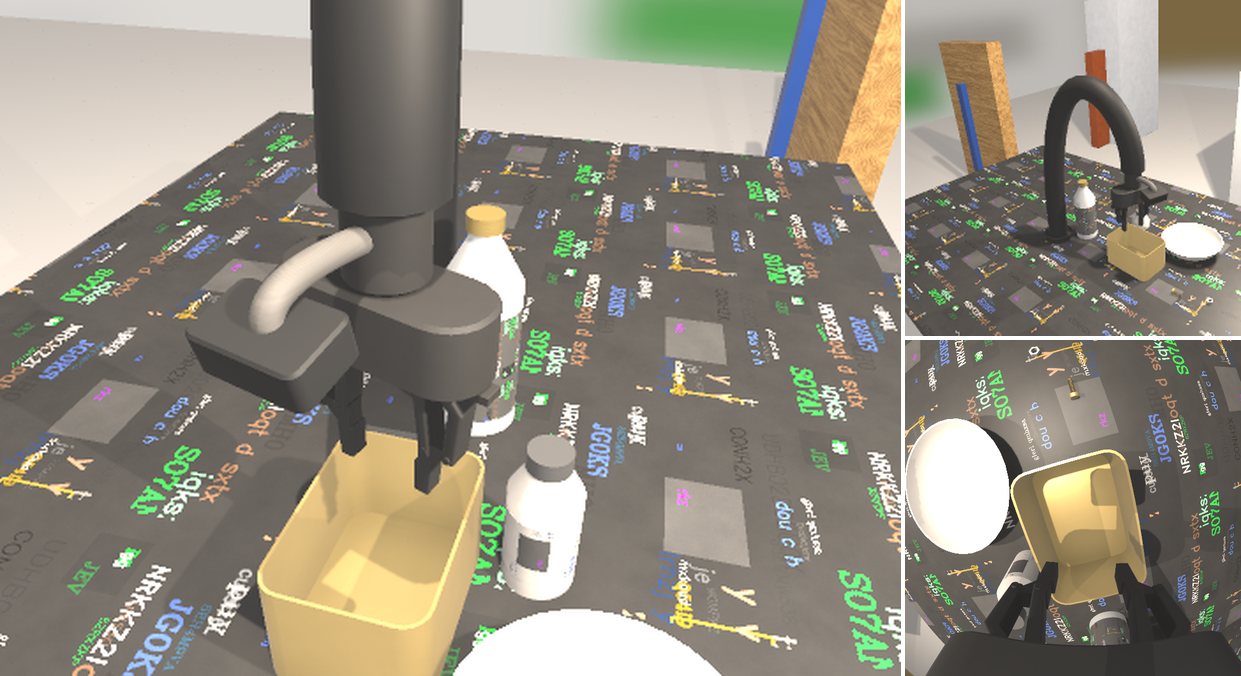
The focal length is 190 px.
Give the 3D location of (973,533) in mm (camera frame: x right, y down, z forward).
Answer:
(-137, 35, 236)

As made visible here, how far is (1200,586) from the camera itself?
27.9 centimetres

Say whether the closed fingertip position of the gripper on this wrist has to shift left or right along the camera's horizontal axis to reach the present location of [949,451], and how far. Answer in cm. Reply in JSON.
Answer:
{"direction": "left", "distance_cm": 18.2}

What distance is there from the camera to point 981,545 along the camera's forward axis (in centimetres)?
21.8

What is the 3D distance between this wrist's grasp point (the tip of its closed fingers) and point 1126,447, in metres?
0.158

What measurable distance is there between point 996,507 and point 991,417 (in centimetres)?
11.8

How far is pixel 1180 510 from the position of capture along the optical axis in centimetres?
24.3

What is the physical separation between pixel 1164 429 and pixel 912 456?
34.0cm

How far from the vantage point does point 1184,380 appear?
0.194 meters

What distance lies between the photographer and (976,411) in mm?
213

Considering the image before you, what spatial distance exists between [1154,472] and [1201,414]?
0.118 m

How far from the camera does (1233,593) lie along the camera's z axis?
289 millimetres

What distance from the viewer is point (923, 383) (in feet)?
0.643

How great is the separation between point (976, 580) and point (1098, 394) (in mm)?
333

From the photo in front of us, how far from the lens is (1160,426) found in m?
0.215

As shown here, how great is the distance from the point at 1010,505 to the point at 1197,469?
0.265 metres

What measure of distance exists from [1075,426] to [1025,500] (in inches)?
4.25

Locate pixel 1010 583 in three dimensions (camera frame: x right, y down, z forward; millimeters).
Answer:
(-67, 80, 186)

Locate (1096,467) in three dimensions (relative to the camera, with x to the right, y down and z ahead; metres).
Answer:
(0.028, -0.050, 0.228)

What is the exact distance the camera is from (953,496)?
0.239 meters
